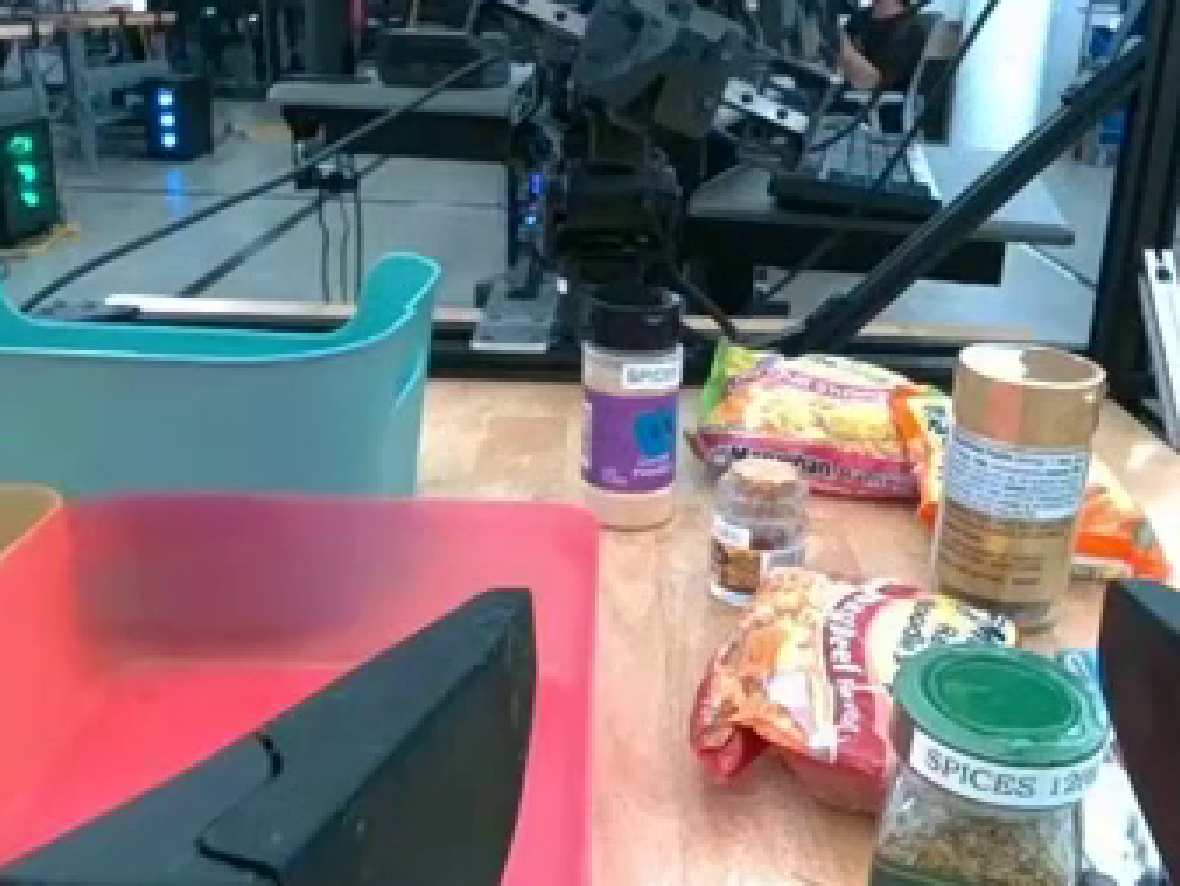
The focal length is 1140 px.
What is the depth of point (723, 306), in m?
1.044
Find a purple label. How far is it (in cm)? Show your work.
Position in the image: (632, 421)
Endpoints: (632, 397), (632, 492)
Apparent size = 492 − 397 = 95 px
Physical size ≈ 4.6 cm
Distance from the camera = focal length × physical size ÷ apparent size = 1140 × 4.6 ÷ 95 = 55.2 cm
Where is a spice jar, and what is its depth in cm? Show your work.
Position in the image: (996, 726)
Endpoints: (881, 836), (1075, 862)
Apparent size = √((1075 − 881)² + (862 − 836)²) = 196 px
Physical size ≈ 3.8 cm
Distance from the camera = focal length × physical size ÷ apparent size = 1140 × 3.8 ÷ 196 = 22.1 cm
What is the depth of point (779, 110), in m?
0.589
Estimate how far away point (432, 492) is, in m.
0.575
